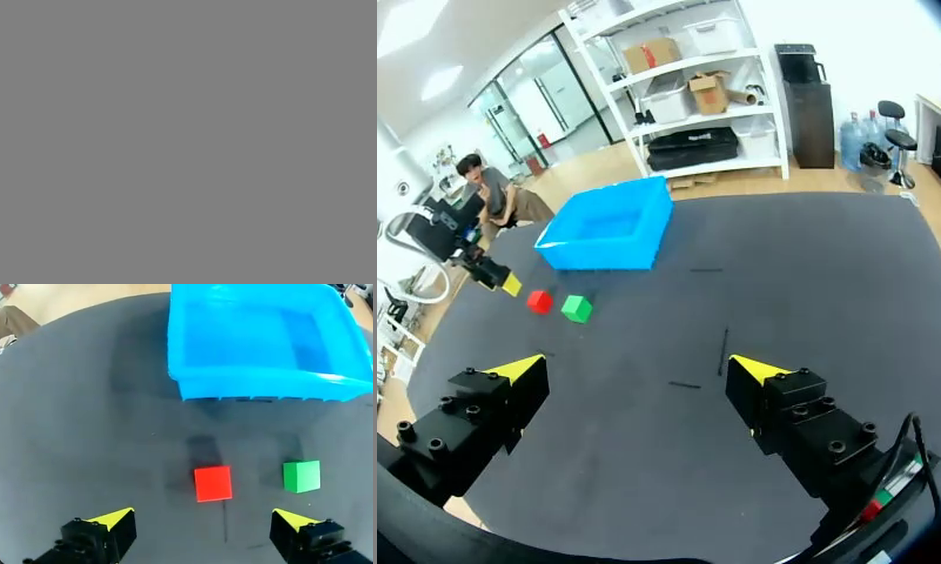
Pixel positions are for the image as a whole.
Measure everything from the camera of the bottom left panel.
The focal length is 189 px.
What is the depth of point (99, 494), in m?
0.178
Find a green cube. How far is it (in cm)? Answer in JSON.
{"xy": [301, 475], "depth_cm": 16.0}
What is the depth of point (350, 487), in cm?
19.0
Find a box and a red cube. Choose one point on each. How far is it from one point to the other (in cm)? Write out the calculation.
Box: at (265, 386), depth ≈ 15.8 cm
Red cube: at (212, 483), depth ≈ 15.8 cm
Difference across the image ≈ 9.8 cm
Depth difference = 15.8 - 15.8 = 0.0 cm
Total distance = √(difference across the image² + depth difference²) = √(9.8² + 0.0²) = 9.8 cm
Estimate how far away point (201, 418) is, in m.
0.191
